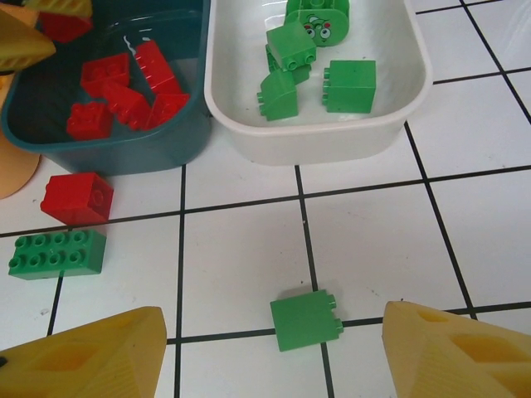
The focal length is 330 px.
**For a two-finger grasp, how wide is the small green brick at (304, 318)? Use cm. Number only.**
3.9

**Give the depth of the small green brick at (304, 318) relative to the camera. Use cm. Number only.**
21.1

**distance from camera to the white bowl at (333, 137)? Use cm. Number only.**
22.3

**How far is the flat green brick at (56, 253) from where the picture was taken? Use cm. Number only.**
24.5

**Estimate the real-world distance between the white bowl at (333, 137) and the teal bowl at (109, 153). Use cm. Number only.**
16.6

